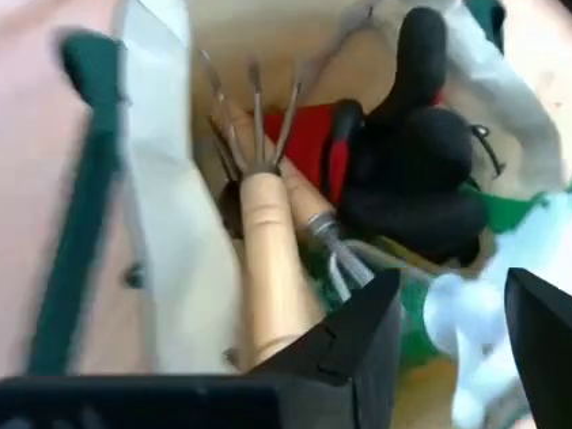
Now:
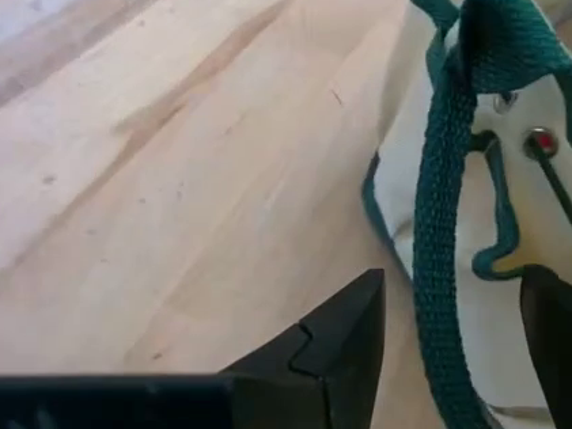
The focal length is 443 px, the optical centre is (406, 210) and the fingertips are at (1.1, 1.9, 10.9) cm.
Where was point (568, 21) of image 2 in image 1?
[352, 35]
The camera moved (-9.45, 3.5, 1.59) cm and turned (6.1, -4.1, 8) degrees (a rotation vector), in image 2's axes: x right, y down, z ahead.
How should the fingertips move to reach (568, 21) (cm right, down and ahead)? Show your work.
Same point in image 1: (352, 35)
Lens distortion: small
Without the rotation = (352, 35) rotated by (-6.1, 4.1, -8) degrees = (366, 95)
Parallax in x = 366 - 568 = -202 px
Pixels from centre = 366 - 406 = -40 px
Depth = (focal length × move right - pixels from centre × move ahead) / parallax = (443 × (-9.45) - (-40) × 1.59) / (-202) = (-4186.35 - (-63.6)) / (-202) = -4122.75 / (-202) = 20.4 cm
Right of the camera = (x - centre x) × depth / focal length = (568 - 406) × 20.4 / 443 = 7.5 cm
Down from the camera = (y - centre y) × depth / focal length = (21 - 210) × 20.4 / 443 = -8.7 cm
From the fingertips = (right, down, depth) - fingertips = (7.5, -8.7, 20.4) - (1.1, 1.9, 10.9) = (6.4, -10.6, 9.5) cm
Between the fingers? no
